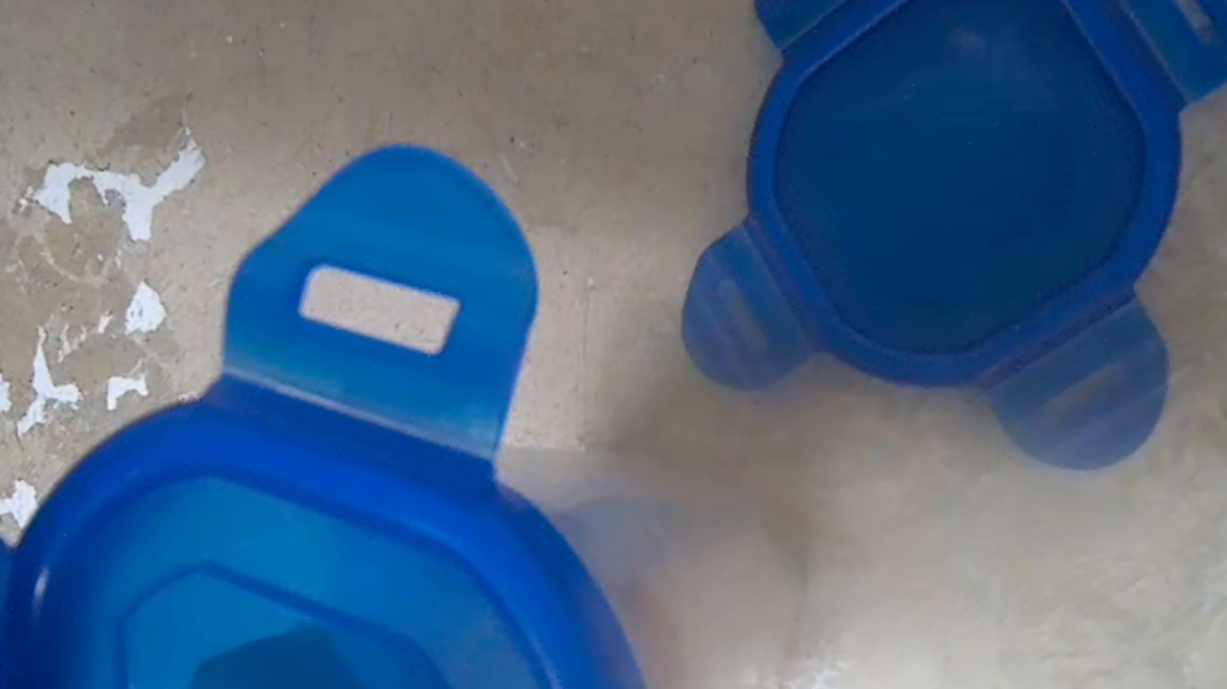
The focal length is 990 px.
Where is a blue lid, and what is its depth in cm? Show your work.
Position in the image: (938, 247)
Endpoints: (762, 108), (1171, 206)
Apparent size = √((1171 - 762)² + (206 - 108)²) = 421 px
Physical size ≈ 8.5 cm
Depth = focal length × physical size / apparent size = 990 × 8.5 / 421 = 20.0 cm
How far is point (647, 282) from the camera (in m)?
0.24
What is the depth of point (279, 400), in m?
0.11
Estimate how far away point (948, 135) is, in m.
0.21
